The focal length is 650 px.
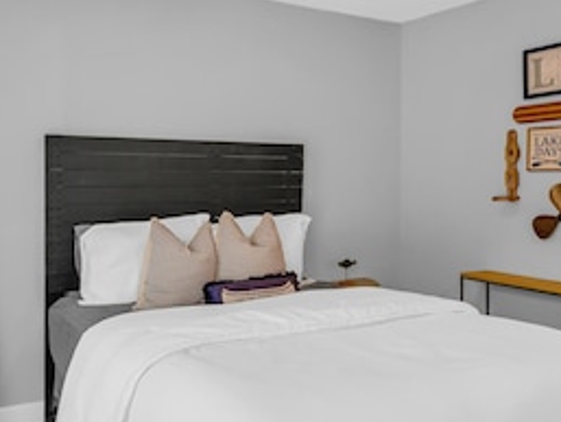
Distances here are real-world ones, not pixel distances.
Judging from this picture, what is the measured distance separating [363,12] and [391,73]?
21.0 inches

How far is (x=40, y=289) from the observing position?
3253mm

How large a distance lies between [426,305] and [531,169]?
1.66 m

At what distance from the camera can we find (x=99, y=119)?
343 cm

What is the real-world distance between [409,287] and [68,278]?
251cm

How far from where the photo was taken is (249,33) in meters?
4.01

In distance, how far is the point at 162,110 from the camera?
3.66 meters

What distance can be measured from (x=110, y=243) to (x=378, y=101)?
95.2 inches

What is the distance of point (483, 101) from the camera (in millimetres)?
4301

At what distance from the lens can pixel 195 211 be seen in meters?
3.72

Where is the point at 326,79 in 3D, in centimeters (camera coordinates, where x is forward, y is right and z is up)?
(440, 29, 88)

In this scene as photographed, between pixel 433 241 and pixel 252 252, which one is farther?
pixel 433 241

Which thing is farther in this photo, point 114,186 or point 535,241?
point 535,241

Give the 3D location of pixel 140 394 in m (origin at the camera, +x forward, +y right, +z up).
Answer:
(2.00, -0.44, -0.57)

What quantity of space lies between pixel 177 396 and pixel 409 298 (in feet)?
4.42

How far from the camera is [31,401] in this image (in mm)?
3244

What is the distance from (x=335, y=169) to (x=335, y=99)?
0.47 m

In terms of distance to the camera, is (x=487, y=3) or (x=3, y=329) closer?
(x=3, y=329)

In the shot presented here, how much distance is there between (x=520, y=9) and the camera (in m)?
4.06

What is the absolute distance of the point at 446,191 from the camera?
455 cm

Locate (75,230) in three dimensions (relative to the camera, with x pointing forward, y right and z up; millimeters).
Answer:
(3270, -1069, -101)
